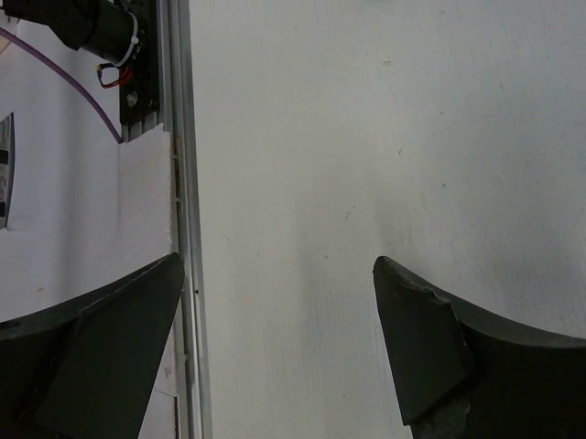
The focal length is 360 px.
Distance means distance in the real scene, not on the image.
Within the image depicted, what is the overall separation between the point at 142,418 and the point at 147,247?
301mm

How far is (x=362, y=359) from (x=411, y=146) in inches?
5.68

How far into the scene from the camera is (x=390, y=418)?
0.729 ft

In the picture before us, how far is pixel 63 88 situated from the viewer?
0.59 m

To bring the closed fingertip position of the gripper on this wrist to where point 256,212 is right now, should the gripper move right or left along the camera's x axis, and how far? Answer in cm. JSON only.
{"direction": "left", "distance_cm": 2.5}

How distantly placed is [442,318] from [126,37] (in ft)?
1.54

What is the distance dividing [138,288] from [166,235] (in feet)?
0.91

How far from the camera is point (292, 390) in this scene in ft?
0.87

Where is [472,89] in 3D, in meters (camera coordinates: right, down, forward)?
(0.109, -0.082, 0.215)

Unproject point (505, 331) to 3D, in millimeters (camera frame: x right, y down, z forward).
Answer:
(44, 22, 73)

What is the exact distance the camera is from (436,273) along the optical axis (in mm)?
216

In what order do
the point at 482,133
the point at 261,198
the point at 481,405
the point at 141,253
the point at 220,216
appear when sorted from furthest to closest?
the point at 141,253
the point at 220,216
the point at 261,198
the point at 482,133
the point at 481,405

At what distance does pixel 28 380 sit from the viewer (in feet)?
0.21

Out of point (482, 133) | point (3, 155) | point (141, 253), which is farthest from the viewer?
point (3, 155)

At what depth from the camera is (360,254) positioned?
24.6 centimetres

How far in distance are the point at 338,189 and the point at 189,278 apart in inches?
6.97

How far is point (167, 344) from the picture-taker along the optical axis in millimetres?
349

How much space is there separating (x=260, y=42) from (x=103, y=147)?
0.935ft

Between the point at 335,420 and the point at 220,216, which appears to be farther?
the point at 220,216

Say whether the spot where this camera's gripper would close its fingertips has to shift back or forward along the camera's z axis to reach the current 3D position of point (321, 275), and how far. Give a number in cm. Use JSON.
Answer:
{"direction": "forward", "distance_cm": 11.3}

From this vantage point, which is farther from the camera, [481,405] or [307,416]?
[307,416]

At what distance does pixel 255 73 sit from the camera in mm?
326

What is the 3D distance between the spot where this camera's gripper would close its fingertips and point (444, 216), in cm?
12.1

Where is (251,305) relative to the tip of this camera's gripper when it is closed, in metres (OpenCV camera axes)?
(-0.029, 0.051, 0.148)

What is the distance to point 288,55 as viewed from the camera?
0.30 m

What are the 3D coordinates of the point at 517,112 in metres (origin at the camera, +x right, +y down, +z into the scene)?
(0.127, -0.063, 0.200)

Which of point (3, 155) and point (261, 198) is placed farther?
point (3, 155)
